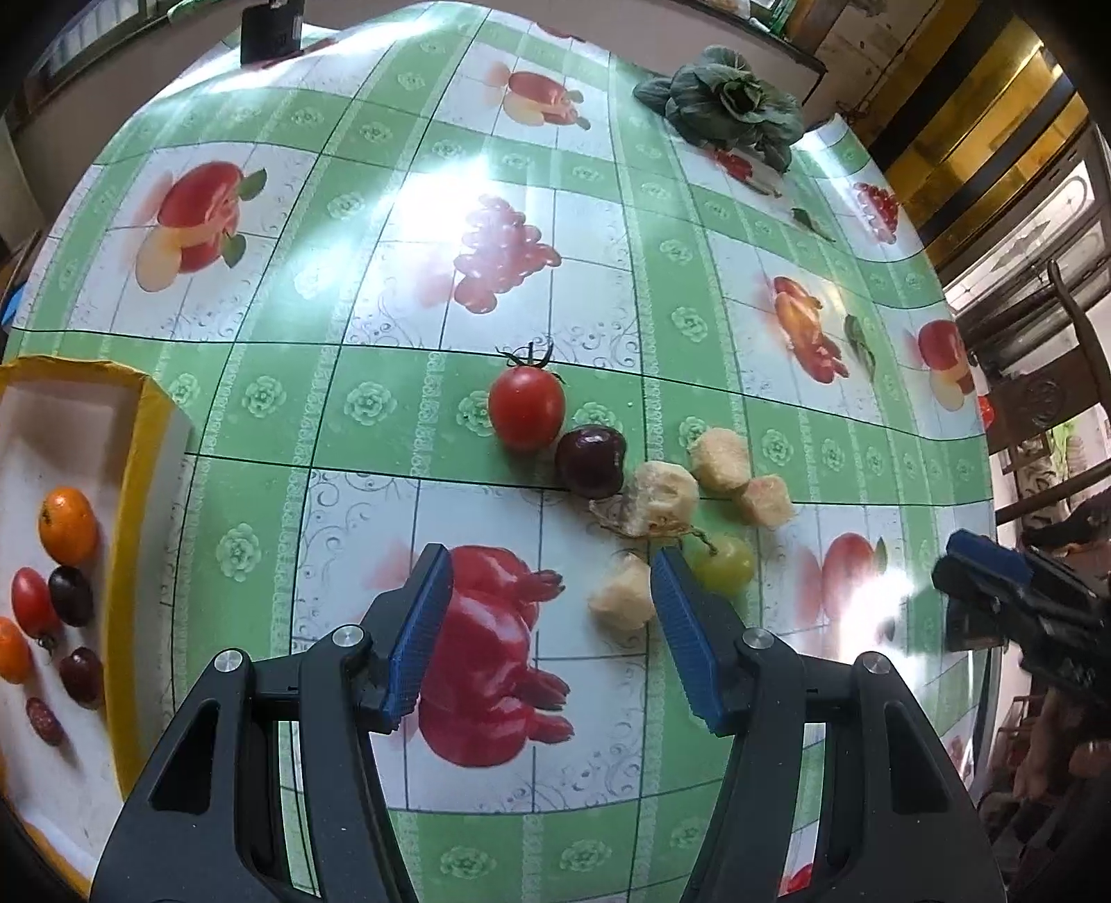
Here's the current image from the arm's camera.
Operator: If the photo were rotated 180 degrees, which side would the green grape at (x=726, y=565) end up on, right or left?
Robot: left
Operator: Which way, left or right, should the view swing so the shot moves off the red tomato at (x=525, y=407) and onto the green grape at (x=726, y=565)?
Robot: right
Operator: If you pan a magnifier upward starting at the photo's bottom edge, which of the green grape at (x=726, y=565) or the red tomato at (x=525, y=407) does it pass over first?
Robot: the green grape
